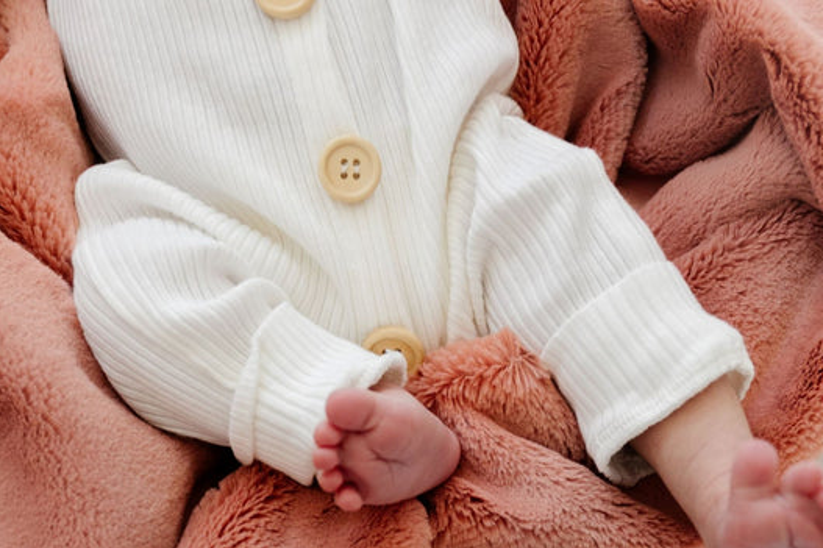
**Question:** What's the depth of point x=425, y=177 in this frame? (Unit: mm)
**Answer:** It's 626 millimetres away.

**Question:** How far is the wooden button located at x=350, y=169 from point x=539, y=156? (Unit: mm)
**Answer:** 72 millimetres or so.

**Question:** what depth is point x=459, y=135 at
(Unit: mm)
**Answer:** Close to 636 millimetres.

